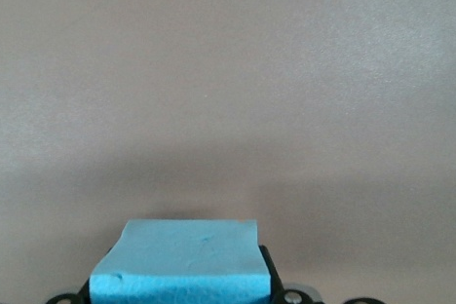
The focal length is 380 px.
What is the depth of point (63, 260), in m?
0.274
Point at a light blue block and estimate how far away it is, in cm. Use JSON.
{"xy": [179, 287], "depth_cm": 11.9}
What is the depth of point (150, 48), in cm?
25.7
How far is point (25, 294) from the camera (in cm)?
27.9
